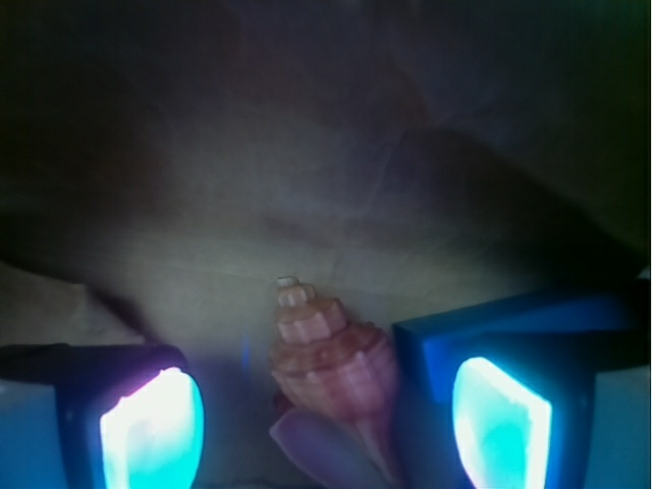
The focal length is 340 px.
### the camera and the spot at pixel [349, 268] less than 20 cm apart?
Yes

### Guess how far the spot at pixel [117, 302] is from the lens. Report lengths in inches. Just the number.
3.7

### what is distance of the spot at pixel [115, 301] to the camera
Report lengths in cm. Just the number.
9.3

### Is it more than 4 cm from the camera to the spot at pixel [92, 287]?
Yes

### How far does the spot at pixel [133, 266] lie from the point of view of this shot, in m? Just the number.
0.094

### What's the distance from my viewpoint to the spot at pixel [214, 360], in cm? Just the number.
9.3

